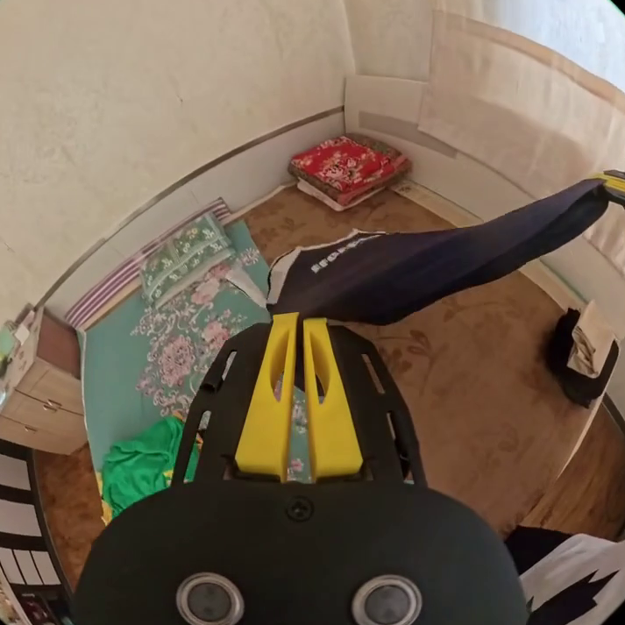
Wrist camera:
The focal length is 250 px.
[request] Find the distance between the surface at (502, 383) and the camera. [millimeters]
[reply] Depth: 877 mm.
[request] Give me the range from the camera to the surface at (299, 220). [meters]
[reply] Looks like 1.704 m.
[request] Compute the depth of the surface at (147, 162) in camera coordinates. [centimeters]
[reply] 125.8 cm from the camera.
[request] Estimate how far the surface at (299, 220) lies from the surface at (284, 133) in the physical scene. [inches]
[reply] 31.9 in or so.
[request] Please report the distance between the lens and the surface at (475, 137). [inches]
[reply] Estimated at 41.7 in.
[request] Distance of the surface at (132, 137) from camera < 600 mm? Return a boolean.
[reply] false
